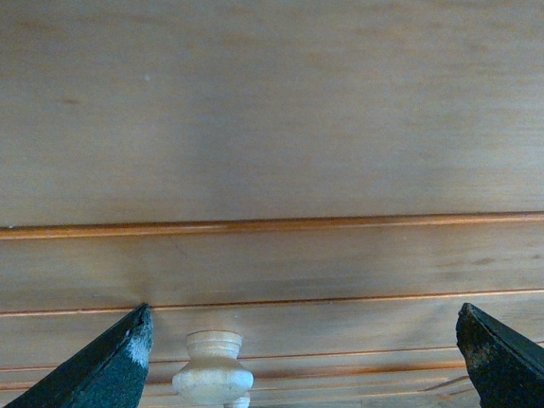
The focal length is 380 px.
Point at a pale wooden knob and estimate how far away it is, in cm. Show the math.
Location: (212, 377)
Endpoints: (213, 330), (213, 403)
Size in pixels = 403 - 330 = 73 px
Real size ~ 2.3 cm
Depth = focal length * real size / size in pixels = 380 * 2.3 / 73 = 12.0 cm
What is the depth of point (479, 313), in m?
0.09
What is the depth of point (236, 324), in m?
0.12
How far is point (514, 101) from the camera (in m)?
0.05
